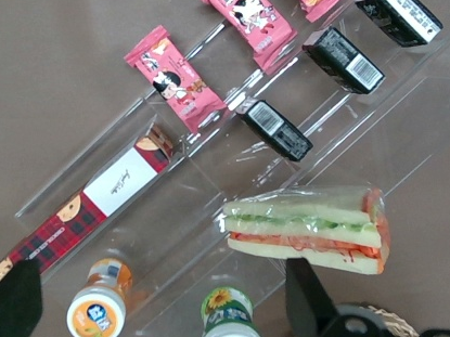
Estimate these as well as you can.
Q1. Please report the left/right offset of the sandwich from the gripper. Report lengths in cm.
A1. right 11.7 centimetres

Q2. Quick check: fingertips to the sandwich, along the approach axis, how far? Report lengths in cm.
A2. 16.0 centimetres

